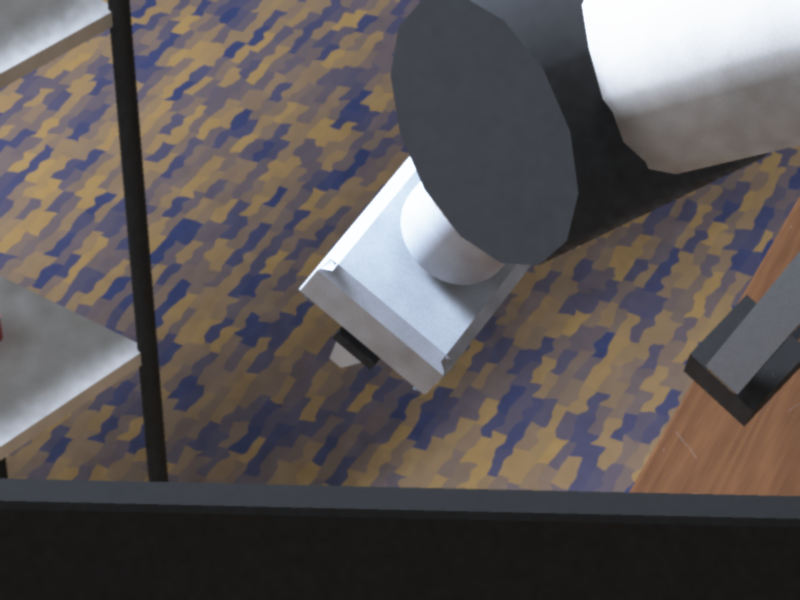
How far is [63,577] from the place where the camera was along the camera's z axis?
481 millimetres

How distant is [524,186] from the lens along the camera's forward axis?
856 mm

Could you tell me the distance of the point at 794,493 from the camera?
1249mm

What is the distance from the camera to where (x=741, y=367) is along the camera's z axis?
115.9cm

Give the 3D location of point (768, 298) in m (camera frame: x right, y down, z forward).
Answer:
(0.150, -0.001, 1.142)

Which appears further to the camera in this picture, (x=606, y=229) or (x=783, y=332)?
(x=783, y=332)

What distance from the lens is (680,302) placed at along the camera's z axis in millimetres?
2833

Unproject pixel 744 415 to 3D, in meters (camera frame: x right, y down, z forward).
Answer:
(0.146, 0.049, 1.186)

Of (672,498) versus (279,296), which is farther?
(279,296)

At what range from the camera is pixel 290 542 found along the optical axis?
47.4cm

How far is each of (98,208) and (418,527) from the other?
100.35 inches

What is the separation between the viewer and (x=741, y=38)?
780 millimetres

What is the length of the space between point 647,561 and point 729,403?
72.5 centimetres

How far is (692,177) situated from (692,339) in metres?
1.918

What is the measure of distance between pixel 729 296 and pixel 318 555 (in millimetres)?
2391

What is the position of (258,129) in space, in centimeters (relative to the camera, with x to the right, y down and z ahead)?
(-15.7, -19.0, 312.3)

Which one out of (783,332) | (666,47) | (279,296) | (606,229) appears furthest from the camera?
(279,296)

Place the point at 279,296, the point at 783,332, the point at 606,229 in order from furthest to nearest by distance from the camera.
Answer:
the point at 279,296, the point at 783,332, the point at 606,229

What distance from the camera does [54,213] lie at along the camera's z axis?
298.8cm

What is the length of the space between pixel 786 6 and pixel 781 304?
15.34 inches

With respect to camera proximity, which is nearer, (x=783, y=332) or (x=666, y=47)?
(x=666, y=47)

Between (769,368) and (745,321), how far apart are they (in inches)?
1.28

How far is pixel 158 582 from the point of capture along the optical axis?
0.481 m
